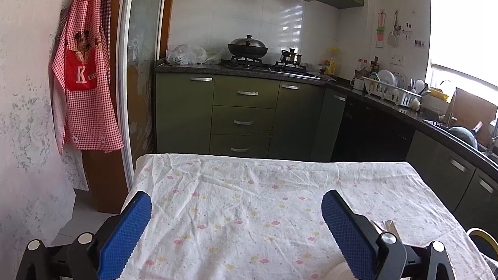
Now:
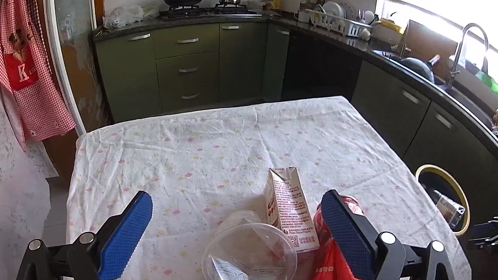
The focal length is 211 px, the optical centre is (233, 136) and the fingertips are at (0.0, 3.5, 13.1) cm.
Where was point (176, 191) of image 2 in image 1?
[263, 239]
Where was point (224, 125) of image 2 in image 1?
[309, 177]
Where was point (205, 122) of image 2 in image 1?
[292, 171]
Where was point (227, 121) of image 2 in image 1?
[312, 174]
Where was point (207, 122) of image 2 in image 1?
[294, 172]
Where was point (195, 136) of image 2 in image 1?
[280, 184]
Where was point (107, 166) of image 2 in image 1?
[177, 196]
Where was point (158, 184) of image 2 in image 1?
[242, 228]
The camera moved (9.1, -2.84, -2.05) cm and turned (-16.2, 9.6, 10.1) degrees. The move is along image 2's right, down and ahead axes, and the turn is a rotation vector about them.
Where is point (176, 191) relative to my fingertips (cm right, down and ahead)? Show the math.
Match in image 1: (263, 239)
Lens distortion: too large to triangulate
Depth ≈ 28.2 cm
Right of the camera ≈ -8.1 cm
Down from the camera ≈ 7.8 cm
From the fingertips = (right, down, depth) − fingertips = (-8.1, 7.8, 28.2) − (0.0, 3.5, 13.1) = (-8.1, 4.3, 15.1) cm
If I closed now, would that point be between the fingertips? no
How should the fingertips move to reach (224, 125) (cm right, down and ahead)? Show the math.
Match in image 1: (309, 177)
Lens distortion: too large to triangulate
Depth ≈ 38.8 cm
Right of the camera = (x − centre x) × depth / focal length = (224 − 233) × 38.8 / 211 = -1.7 cm
Down from the camera = (y − centre y) × depth / focal length = (125 − 136) × 38.8 / 211 = -2.0 cm
From the fingertips = (right, down, depth) − fingertips = (-1.7, -2.0, 38.8) − (0.0, 3.5, 13.1) = (-1.7, -5.5, 25.7) cm
If I closed now, would that point be between the fingertips? no
